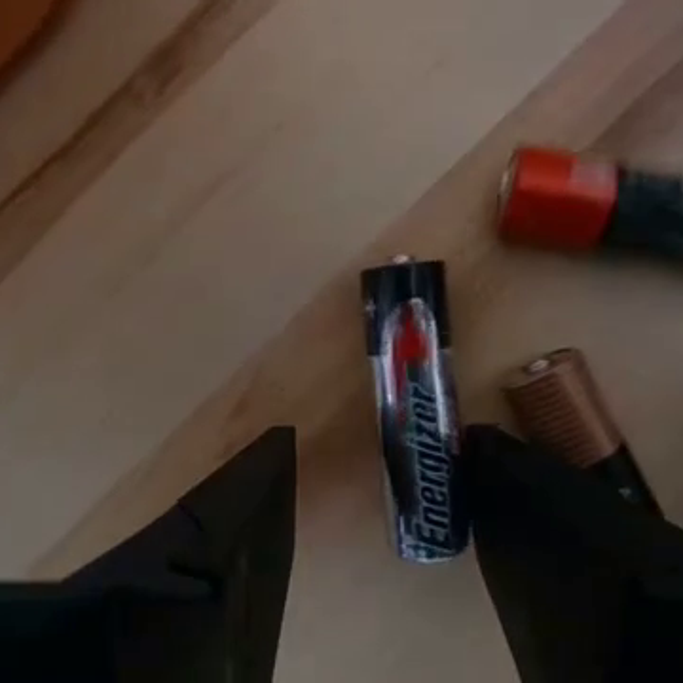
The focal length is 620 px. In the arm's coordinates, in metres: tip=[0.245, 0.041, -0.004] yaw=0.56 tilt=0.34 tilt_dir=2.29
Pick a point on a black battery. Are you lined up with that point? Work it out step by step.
Black battery: at (414, 435)
Where the gripper would land: (375, 454)
Error right in the image ≈ 0.006 m
Error up in the image ≈ 0.004 m
Image right, in the arm's axes = (cos(yaw), sin(yaw)) = (cos(0.56), sin(0.56)) = (0.847, 0.531)
Image up, in the arm's axes = (-sin(yaw), cos(yaw)) = (-0.531, 0.847)
Move = error right × image right + error up × image up = 0.006 × (0.847, 0.531) + 0.004 × (-0.531, 0.847) = (0.003, 0.007) m
Target = tip + move = (0.245, 0.041) + (0.003, 0.007) = (0.248, 0.048) m
Distance to move = √(0.003² + 0.007²) = 0.008 m
Lined up (within 0.02 m)? 0.008 < 0.02, so yes
